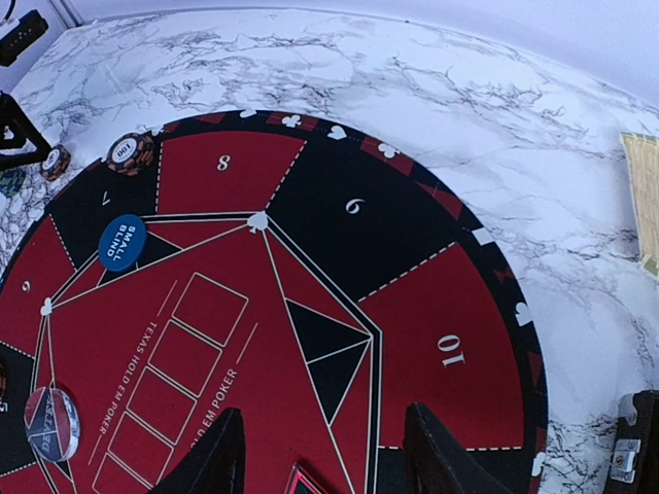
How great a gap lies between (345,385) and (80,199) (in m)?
0.284

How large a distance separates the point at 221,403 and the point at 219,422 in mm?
132

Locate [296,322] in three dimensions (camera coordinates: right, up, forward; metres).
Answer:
(-0.015, -0.048, 0.214)

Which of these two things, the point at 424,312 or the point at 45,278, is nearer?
the point at 424,312

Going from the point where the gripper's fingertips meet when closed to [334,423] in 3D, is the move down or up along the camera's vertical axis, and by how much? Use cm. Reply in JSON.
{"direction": "down", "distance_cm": 5.1}

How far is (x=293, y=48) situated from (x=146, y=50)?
20.8 cm

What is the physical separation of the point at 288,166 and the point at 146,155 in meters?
0.130

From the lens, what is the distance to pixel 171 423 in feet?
0.639

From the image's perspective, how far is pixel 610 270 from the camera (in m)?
0.200

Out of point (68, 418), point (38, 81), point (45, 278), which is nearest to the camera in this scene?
point (68, 418)

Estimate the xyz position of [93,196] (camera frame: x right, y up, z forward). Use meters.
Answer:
(-0.209, 0.045, 0.280)

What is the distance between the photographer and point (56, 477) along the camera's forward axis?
0.181 m

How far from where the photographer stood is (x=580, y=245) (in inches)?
8.32

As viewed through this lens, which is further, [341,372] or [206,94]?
[206,94]

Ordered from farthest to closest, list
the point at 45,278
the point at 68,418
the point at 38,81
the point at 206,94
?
the point at 38,81, the point at 206,94, the point at 45,278, the point at 68,418

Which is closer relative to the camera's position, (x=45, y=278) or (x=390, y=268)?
(x=390, y=268)

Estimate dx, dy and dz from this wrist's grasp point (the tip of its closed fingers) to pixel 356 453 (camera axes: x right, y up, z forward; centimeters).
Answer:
(1.9, -6.7, 8.4)

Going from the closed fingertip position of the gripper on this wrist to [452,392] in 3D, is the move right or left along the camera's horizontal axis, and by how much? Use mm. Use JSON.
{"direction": "right", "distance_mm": 76}

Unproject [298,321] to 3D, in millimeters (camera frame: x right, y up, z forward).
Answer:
(-14, -47, 214)

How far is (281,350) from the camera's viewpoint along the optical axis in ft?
0.682

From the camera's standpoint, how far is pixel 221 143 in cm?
28.0

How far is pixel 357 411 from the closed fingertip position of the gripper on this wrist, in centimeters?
10.6

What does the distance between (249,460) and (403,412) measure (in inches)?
3.74

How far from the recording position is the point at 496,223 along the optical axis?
226 mm

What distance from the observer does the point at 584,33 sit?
10.05 inches

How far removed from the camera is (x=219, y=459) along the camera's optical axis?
6.9cm

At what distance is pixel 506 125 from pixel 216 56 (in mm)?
301
